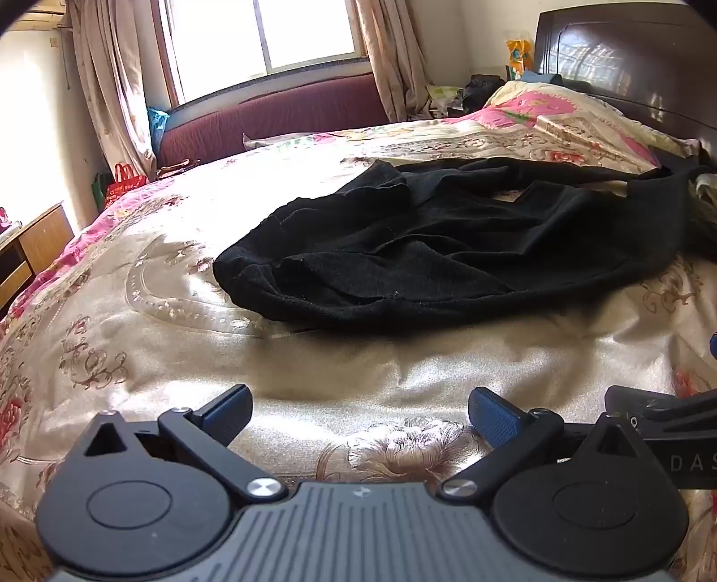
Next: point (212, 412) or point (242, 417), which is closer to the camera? Point (212, 412)
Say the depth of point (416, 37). 167.4 centimeters
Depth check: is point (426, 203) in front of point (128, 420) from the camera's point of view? Nope
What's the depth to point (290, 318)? 23.0 centimeters
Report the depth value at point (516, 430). 9.3 centimeters
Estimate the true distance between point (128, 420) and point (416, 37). 252.8 centimeters
